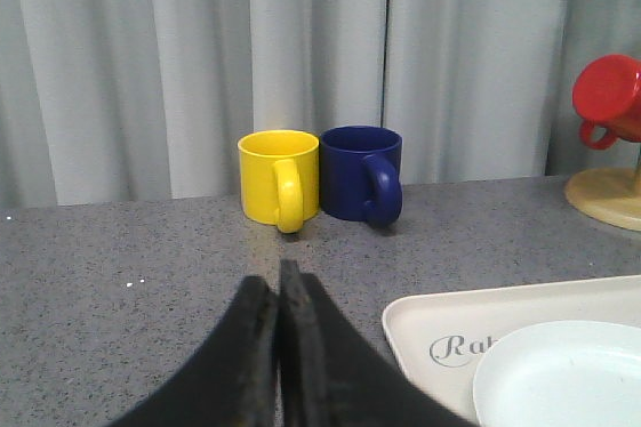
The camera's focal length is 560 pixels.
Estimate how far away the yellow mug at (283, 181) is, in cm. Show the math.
Real size ≈ 8.3 cm
Edges: (241, 181), (318, 181)
Apparent size = 318 − 241 = 77 px
Distance from the camera = focal length × real size / apparent size = 560 × 8.3 / 77 = 60.4 cm
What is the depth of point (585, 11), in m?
0.62
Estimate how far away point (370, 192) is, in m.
0.58
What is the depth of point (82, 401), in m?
0.38
